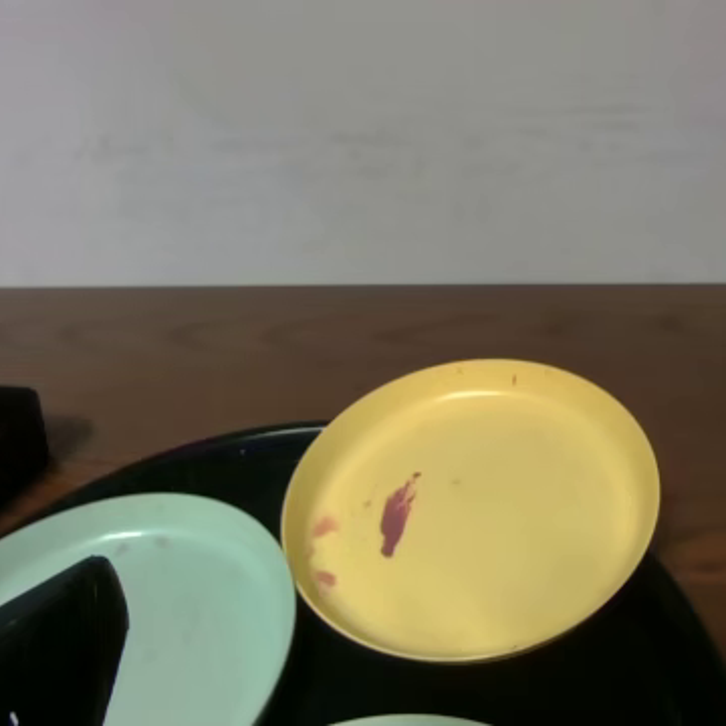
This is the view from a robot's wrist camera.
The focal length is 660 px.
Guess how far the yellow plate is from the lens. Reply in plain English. Maybe 33.3 cm.
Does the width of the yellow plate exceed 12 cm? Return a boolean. true
